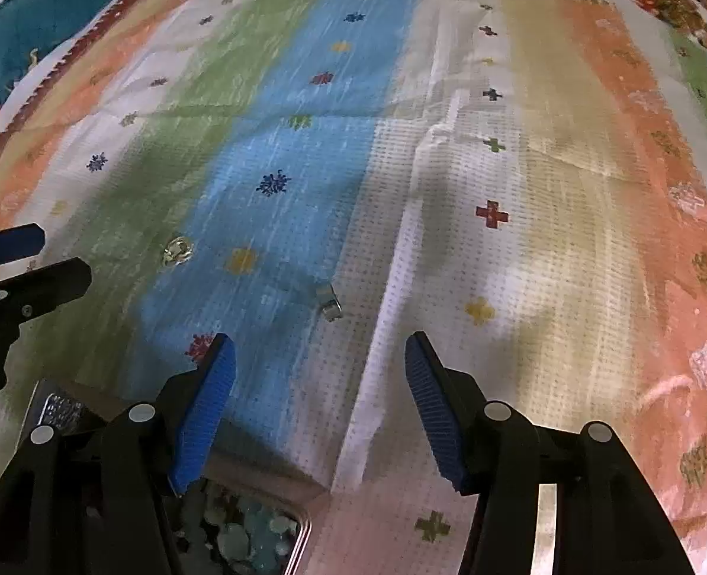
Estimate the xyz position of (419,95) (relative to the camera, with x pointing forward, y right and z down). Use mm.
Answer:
(249, 53, -146)

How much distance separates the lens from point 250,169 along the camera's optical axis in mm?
241

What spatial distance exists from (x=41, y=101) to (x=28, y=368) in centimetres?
44.1

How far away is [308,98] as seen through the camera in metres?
0.262

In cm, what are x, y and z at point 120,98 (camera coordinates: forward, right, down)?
(29.6, -25.2, -20.1)

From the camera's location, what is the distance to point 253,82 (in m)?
0.279

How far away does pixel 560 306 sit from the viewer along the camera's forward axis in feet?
0.601

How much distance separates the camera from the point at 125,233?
227 mm

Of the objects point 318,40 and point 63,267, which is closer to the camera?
point 63,267

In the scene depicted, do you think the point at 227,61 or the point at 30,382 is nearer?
the point at 30,382

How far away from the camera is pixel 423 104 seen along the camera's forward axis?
0.245 meters

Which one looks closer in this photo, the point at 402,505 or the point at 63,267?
the point at 63,267

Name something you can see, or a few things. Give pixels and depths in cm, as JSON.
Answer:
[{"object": "open rectangular metal tin", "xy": [298, 549], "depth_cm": 9.8}]

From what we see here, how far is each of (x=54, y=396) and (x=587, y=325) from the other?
0.284 m

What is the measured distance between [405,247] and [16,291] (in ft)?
0.632

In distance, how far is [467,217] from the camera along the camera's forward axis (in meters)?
0.205

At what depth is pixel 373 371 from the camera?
181 mm

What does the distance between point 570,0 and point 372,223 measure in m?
0.482
